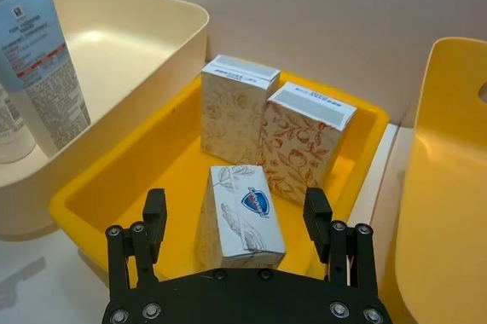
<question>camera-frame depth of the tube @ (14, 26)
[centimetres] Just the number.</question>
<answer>23.8</answer>
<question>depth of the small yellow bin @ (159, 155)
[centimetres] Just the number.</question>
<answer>31.6</answer>
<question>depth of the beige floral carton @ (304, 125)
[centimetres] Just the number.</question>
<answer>25.6</answer>
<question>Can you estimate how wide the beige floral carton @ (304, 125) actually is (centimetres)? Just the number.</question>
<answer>6.3</answer>
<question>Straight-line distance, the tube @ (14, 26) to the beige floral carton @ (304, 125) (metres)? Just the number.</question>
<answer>0.224</answer>
